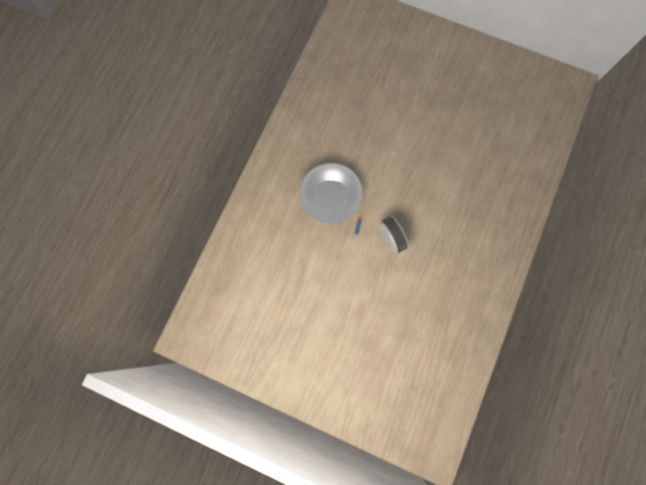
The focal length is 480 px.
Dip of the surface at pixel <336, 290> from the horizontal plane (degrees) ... 0
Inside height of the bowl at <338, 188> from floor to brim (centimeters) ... 3.1
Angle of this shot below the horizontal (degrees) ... 78
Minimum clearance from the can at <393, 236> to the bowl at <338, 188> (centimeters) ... 5.9
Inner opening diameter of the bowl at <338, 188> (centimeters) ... 14.7
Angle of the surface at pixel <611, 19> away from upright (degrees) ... 0
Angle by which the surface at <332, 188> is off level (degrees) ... 0
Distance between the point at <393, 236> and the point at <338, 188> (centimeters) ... 19.9
